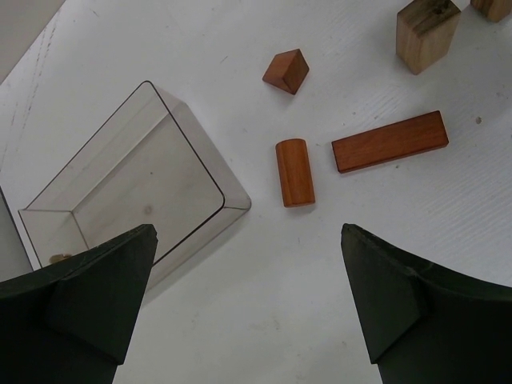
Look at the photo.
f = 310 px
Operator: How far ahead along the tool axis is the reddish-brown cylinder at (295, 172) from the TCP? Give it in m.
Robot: roughly 0.112 m
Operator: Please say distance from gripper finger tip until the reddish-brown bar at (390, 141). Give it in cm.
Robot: roughly 17.4 cm
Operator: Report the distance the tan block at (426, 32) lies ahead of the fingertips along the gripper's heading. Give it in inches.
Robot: roughly 5.6 in
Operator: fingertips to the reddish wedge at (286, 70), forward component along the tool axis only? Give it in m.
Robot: roughly 0.180 m
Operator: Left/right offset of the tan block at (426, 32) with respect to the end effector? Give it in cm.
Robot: right 12.4 cm
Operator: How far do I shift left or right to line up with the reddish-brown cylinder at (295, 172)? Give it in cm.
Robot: right 4.0 cm
